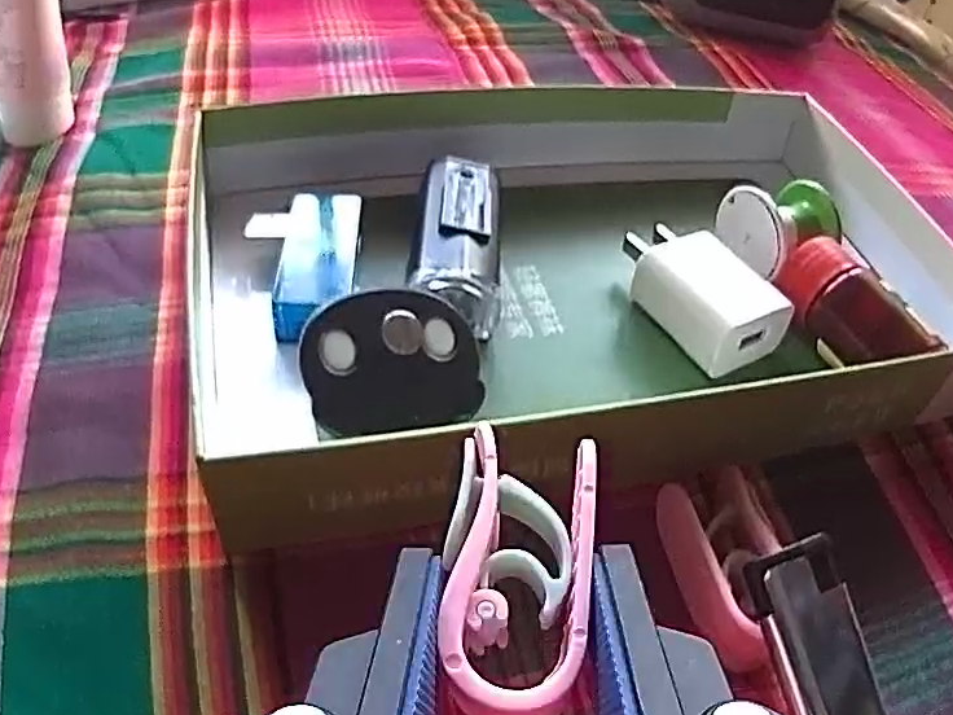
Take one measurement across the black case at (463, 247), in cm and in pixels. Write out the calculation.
Real size ≈ 2.3 cm
Edges: (418, 239), (498, 254)
Apparent size = √((498 − 418)² + (254 − 239)²) = 81 px
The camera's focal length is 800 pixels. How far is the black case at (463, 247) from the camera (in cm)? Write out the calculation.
Distance from the camera = focal length × real size / apparent size = 800 × 2.3 / 81 = 22.7 cm
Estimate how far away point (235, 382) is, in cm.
20.5
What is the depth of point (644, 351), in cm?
23.4
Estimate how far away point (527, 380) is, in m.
0.22
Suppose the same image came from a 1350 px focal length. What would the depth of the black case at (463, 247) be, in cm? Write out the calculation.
Distance from the camera = focal length × real size / apparent size = 1350 × 2.3 / 81 = 38.3 cm
